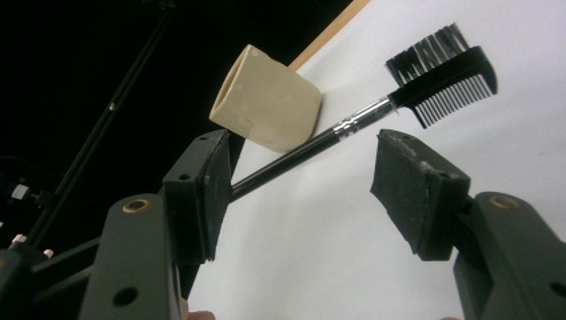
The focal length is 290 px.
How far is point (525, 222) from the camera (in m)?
0.064
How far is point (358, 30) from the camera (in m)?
0.358
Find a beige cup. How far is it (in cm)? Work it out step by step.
Pixel: (266, 108)
Endpoints: (251, 139), (289, 68)
Apparent size = √((289 - 251)² + (139 - 68)²) = 81 px
Actual size ≈ 9.3 cm
Distance = focal length · actual size / apparent size = 290 · 9.3 / 81 = 33.3 cm
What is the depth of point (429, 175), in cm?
7.7
